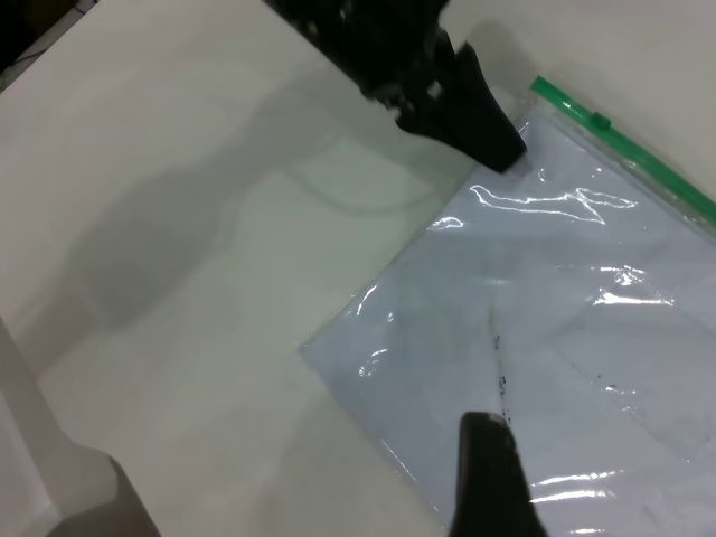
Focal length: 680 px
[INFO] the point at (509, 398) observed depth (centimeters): 37.7
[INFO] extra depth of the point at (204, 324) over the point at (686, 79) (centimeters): 7.0
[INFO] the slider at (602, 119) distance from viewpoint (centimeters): 41.7
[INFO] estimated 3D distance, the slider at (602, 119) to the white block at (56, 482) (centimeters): 43.6
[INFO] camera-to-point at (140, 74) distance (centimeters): 63.0
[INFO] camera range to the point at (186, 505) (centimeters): 43.1
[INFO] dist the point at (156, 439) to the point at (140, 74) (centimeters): 34.6
